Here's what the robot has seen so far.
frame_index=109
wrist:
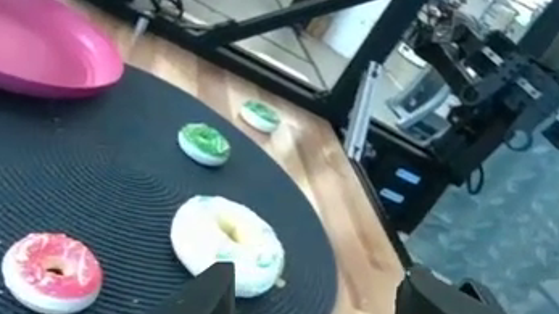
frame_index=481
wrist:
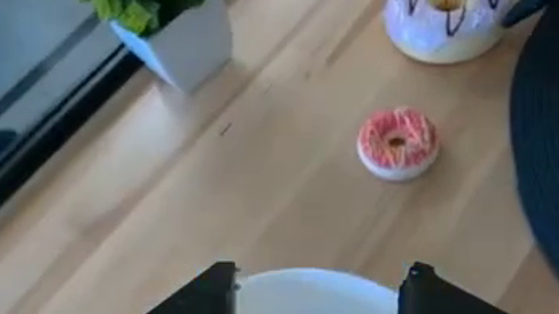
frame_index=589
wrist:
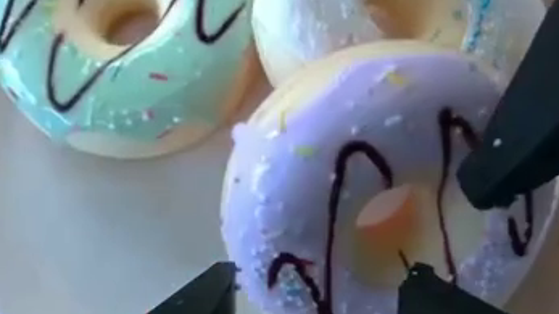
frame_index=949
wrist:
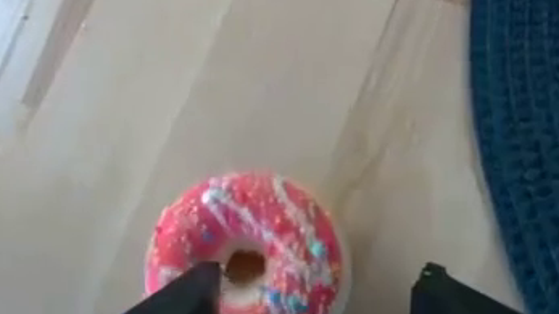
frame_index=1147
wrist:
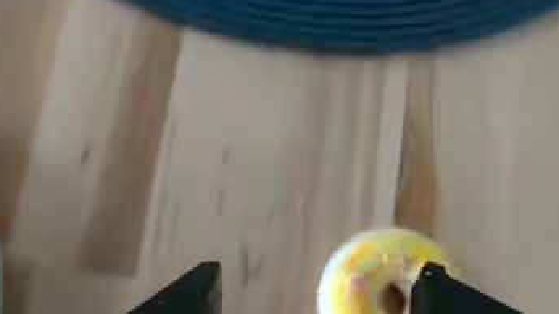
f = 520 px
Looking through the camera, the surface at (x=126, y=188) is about 19.2 centimeters away.
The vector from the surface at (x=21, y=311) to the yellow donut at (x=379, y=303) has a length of 12.3 centimeters.
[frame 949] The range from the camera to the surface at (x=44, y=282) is 14.6 centimeters.
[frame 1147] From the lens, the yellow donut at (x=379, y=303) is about 17.3 centimeters away.
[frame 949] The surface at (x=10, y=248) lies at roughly 15.1 centimeters from the camera.
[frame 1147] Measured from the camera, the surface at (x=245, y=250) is 19.0 centimeters away.
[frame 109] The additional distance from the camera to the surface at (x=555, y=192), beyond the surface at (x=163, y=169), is 196.9 centimeters.
